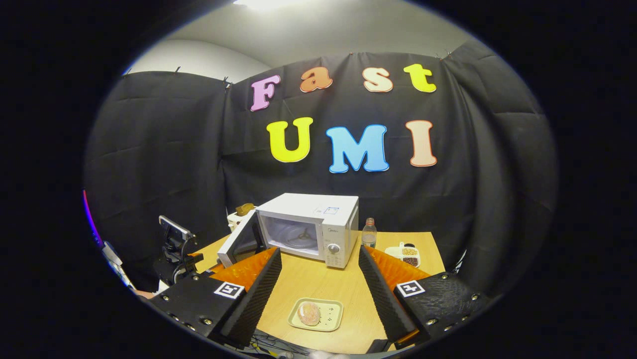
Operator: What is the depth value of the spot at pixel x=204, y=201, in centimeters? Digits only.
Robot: 100.3
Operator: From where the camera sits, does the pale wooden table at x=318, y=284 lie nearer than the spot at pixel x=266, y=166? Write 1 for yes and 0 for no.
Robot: 1
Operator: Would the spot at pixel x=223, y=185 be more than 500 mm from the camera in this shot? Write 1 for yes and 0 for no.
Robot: 1
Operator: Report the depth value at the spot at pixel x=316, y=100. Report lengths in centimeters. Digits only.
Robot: 87.4
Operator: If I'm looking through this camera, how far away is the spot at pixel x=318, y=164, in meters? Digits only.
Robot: 0.956
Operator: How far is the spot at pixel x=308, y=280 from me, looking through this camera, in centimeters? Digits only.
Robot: 48.5
